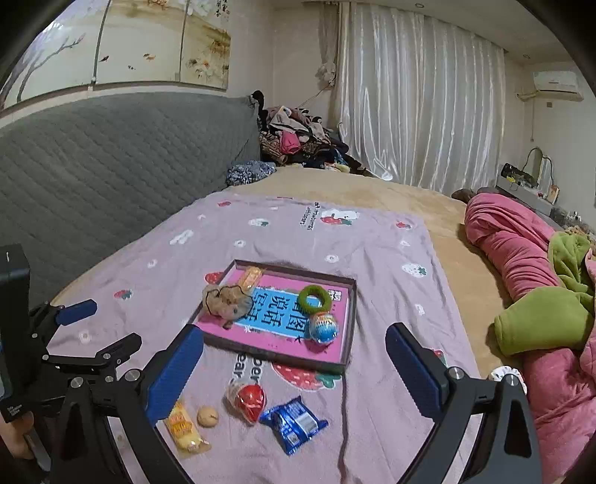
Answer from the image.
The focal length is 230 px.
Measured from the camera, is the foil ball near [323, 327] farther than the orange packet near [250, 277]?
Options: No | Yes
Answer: No
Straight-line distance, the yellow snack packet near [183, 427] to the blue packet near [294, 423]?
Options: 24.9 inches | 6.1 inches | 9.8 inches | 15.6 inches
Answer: 6.1 inches
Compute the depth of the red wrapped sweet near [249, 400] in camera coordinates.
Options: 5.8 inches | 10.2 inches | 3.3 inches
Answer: 10.2 inches
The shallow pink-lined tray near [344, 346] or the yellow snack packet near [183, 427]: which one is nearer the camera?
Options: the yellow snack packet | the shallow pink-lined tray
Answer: the yellow snack packet
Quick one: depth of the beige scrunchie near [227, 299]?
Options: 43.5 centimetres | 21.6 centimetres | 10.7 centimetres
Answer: 43.5 centimetres
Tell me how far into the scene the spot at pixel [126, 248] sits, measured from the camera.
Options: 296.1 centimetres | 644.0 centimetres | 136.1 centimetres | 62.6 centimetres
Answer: 62.6 centimetres
